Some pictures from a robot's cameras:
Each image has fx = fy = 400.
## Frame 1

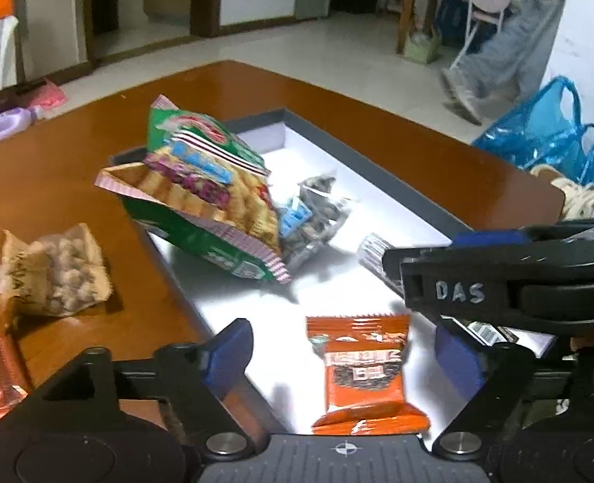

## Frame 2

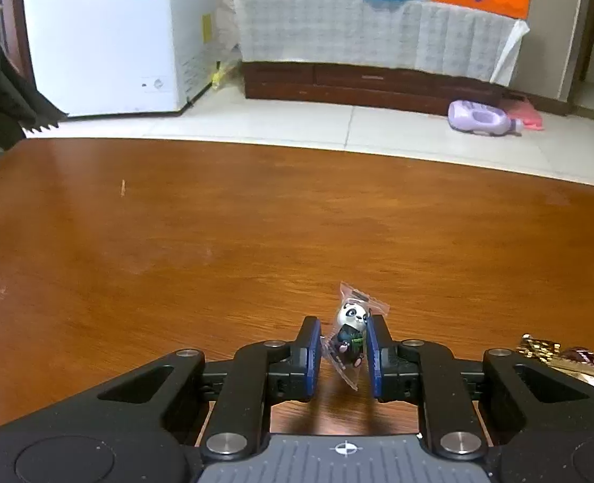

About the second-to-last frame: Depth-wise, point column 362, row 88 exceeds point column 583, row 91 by 110.4 cm.
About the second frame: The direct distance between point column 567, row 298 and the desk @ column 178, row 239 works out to 28.6 cm.
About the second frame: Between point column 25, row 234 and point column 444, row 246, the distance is 35.3 cm.
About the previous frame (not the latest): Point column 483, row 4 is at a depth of 205.5 cm.
